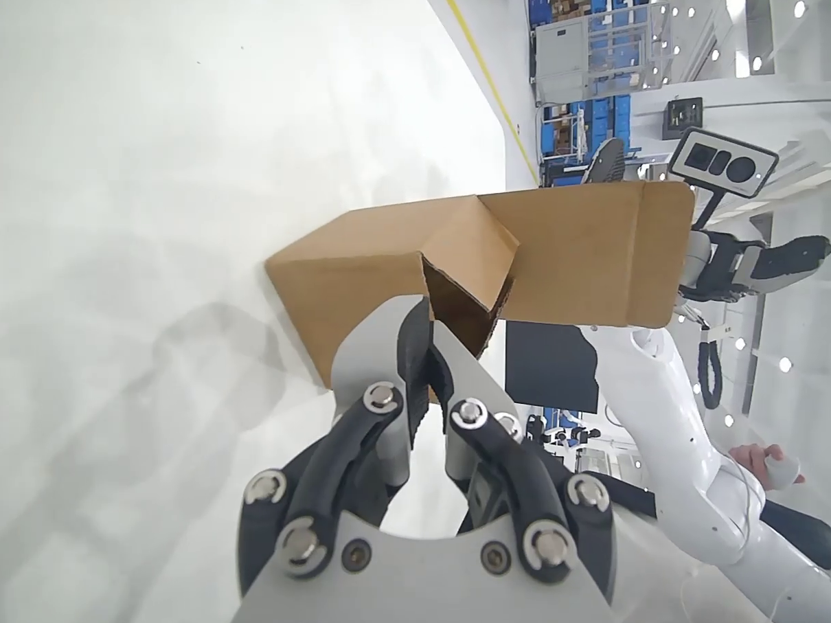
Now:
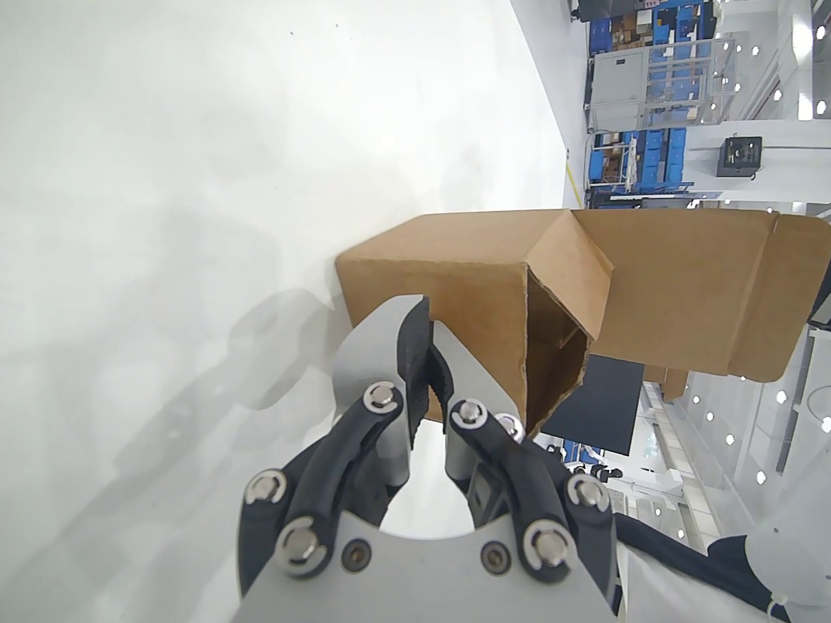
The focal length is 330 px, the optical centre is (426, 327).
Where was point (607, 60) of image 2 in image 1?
[548, 31]
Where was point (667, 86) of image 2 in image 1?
[608, 54]
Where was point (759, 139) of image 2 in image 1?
[699, 99]
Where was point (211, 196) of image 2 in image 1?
[136, 218]
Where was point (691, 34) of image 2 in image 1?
[628, 0]
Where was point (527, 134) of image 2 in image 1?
[457, 119]
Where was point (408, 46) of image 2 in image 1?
[317, 51]
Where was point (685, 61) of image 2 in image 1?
[624, 28]
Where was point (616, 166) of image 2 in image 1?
[566, 138]
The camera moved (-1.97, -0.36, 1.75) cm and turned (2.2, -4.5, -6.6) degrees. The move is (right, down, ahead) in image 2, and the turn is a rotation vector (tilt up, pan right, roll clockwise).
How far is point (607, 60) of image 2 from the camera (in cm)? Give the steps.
In image 1: (548, 31)
Lens distortion: too large to triangulate
Depth by eye ≈ 451.3 cm
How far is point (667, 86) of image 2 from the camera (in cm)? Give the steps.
In image 1: (608, 54)
Lens distortion: too large to triangulate
Depth by eye ≈ 447.1 cm
